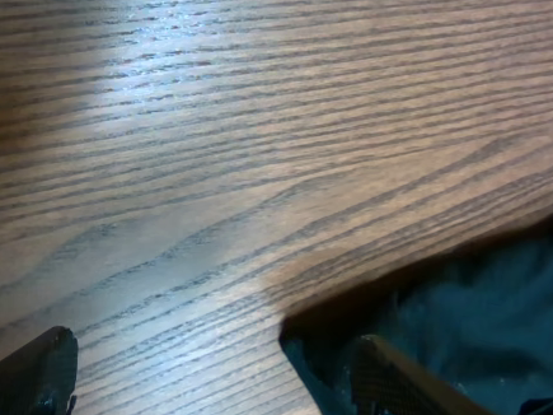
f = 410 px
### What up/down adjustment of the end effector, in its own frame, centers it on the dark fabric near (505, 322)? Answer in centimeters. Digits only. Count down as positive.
7.7

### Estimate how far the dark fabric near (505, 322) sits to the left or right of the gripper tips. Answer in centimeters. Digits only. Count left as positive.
-15.1

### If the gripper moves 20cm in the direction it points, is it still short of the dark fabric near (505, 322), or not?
no

